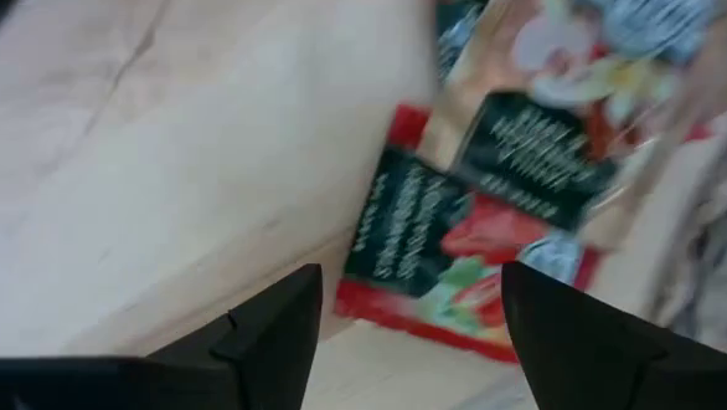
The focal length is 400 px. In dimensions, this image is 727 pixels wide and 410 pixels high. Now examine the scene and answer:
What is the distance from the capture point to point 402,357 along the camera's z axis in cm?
13.1

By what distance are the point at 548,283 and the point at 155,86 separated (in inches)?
4.54

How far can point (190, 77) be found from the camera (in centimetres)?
11.5

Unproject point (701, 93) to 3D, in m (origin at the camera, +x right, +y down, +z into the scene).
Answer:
(0.100, -0.033, 0.115)

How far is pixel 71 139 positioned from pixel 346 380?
0.364 ft

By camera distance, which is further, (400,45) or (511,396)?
(511,396)

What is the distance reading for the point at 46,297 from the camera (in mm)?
127

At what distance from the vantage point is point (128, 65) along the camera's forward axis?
114 millimetres

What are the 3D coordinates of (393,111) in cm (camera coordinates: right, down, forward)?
(0.9, -2.7, 11.7)

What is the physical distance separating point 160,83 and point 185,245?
4.7cm

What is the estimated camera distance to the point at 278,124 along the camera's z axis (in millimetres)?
117

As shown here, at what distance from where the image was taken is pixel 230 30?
4.44 inches

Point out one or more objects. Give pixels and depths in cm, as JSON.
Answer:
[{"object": "red sachet", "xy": [457, 254], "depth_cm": 12.1}]

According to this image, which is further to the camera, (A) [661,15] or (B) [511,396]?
(B) [511,396]

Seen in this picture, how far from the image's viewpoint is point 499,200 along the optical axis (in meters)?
0.12

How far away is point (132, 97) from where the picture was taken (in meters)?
0.12

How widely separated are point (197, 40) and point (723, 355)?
0.13 metres
